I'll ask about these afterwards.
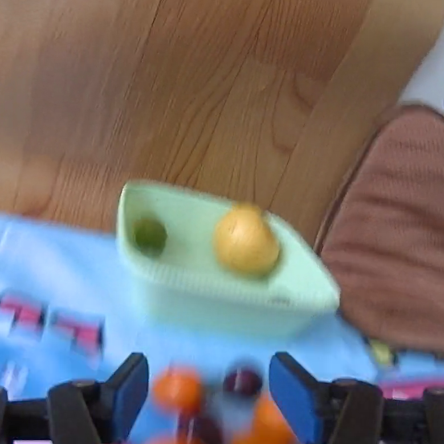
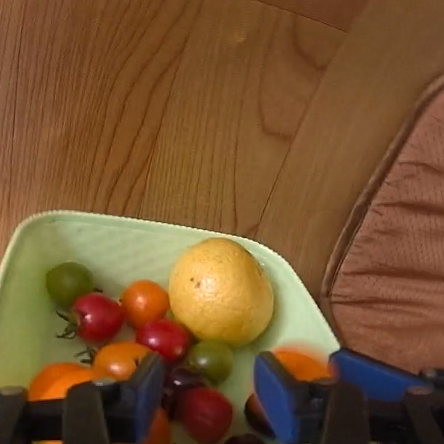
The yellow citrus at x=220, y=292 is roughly 7 centimetres across.
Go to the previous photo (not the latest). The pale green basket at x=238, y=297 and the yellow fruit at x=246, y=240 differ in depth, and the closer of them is the pale green basket.
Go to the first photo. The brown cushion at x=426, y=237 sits 51 centimetres from the camera.
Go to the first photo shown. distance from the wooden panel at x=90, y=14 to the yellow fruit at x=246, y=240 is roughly 24 centimetres
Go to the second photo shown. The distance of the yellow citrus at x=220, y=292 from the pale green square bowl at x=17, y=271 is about 11 centimetres.
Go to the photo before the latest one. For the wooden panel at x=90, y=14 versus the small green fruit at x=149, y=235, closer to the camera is the wooden panel.
